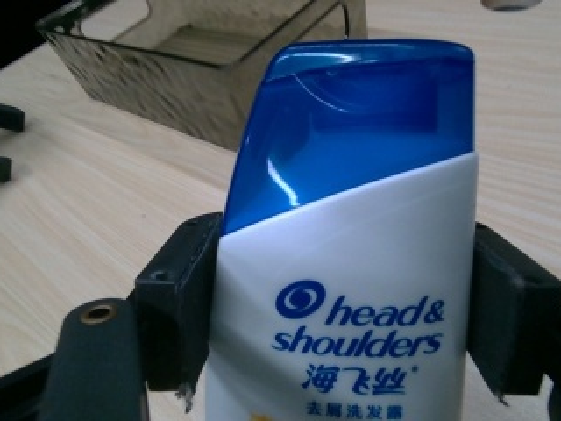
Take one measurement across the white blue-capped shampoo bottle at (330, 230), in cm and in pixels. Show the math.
Real size ~ 5.1 cm
Opposite edges: (225, 223), (472, 241)
Size in pixels = sqrt((472 - 225)**2 + (241 - 223)**2) = 248 px
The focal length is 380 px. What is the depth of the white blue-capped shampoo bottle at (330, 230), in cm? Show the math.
Distance = focal length * real size / size in pixels = 380 * 5.1 / 248 = 7.8 cm
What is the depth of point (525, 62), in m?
0.277
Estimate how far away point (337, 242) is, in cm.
7.4
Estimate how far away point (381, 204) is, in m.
0.073
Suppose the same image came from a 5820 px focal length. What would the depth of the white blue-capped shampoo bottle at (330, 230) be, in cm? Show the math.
Distance = focal length * real size / size in pixels = 5820 * 5.1 / 248 = 119.7 cm
